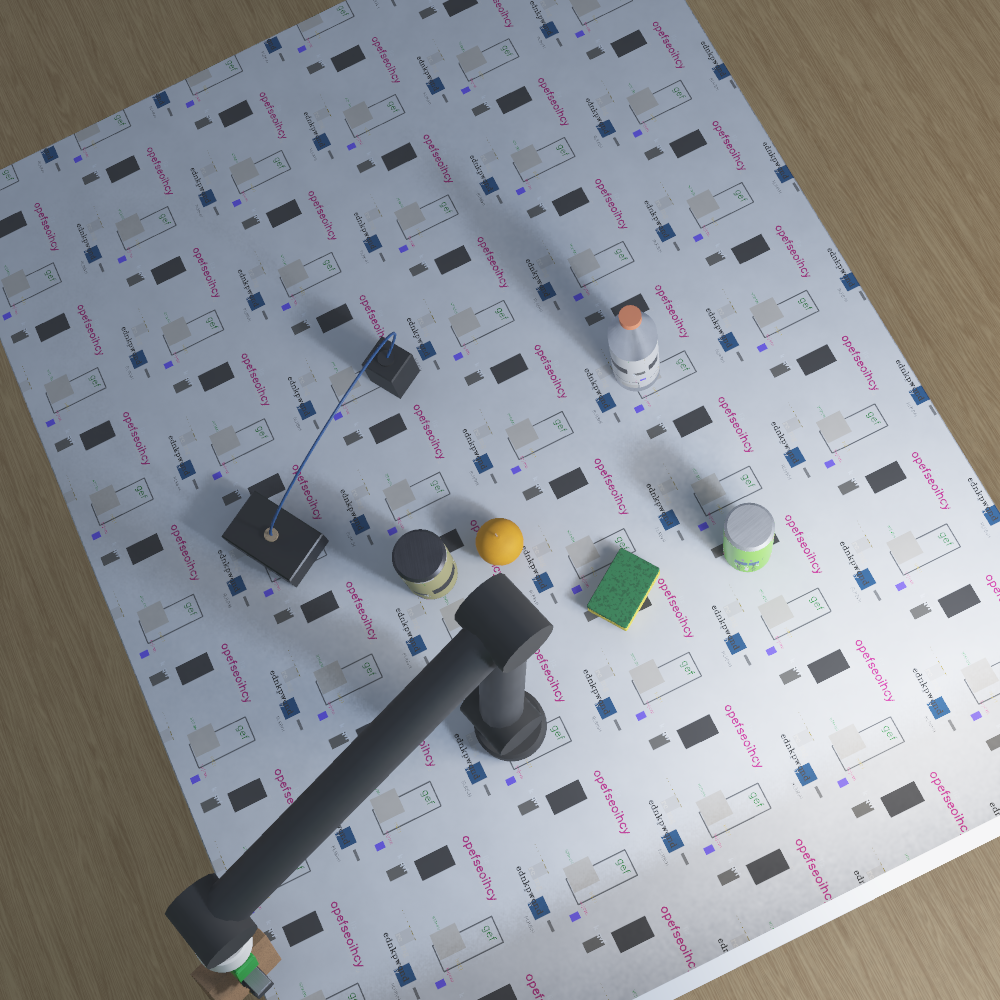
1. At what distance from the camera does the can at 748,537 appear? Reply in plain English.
Estimated at 6.7 feet.
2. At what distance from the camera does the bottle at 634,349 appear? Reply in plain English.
Estimated at 7.0 feet.
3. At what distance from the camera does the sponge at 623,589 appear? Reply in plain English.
Estimated at 7.1 feet.
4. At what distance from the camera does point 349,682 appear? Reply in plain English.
Estimated at 7.2 feet.
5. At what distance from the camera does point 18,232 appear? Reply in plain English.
Estimated at 8.1 feet.
